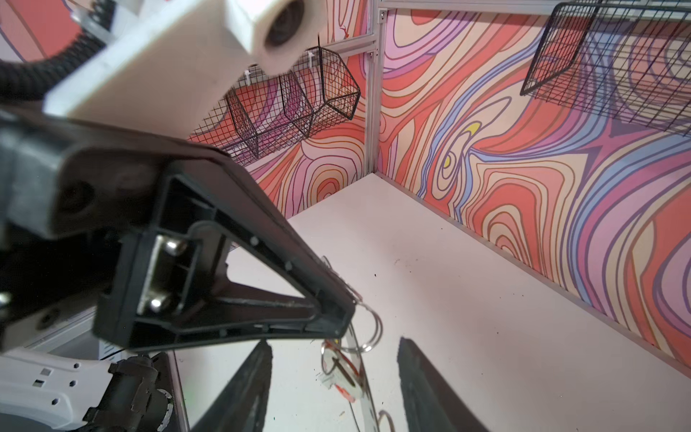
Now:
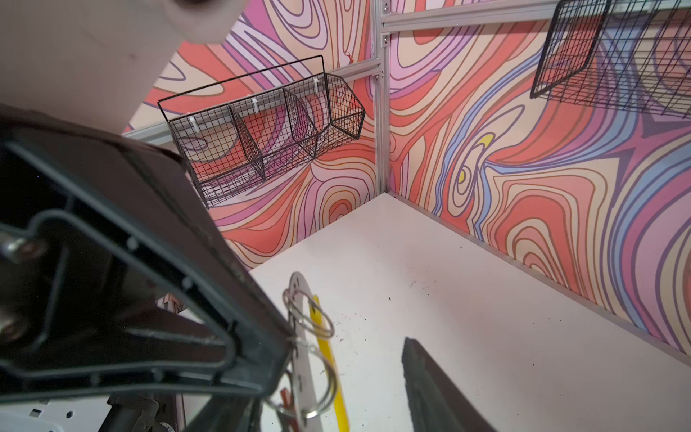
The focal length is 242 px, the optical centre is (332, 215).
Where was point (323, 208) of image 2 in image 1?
[311, 186]
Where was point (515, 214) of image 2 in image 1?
[493, 200]
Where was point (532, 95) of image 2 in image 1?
[522, 92]
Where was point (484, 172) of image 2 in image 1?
[468, 159]
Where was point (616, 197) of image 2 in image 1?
[581, 189]
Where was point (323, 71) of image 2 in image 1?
[318, 45]
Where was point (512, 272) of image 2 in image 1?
[485, 253]
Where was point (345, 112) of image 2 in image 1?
[337, 89]
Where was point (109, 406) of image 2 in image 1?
[110, 375]
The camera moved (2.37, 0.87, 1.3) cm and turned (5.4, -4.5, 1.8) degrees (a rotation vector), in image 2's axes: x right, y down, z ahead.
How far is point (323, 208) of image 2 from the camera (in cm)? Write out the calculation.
In image 1: (311, 186)
Lens distortion: small
With the camera's turn undone = (311, 186) rotated by (-5.4, 4.5, -1.8) degrees = (330, 209)
Shift in x = 330 - 323 = 7 px, too small to triangulate
Estimated depth ≈ 79.4 cm
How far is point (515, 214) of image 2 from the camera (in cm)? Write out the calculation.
In image 1: (493, 200)
Lens distortion: small
With the camera's turn undone = (493, 200) rotated by (-5.4, 4.5, -1.8) degrees = (521, 217)
Shift in x = 521 - 515 = 6 px, too small to triangulate
Estimated depth ≈ 55.1 cm
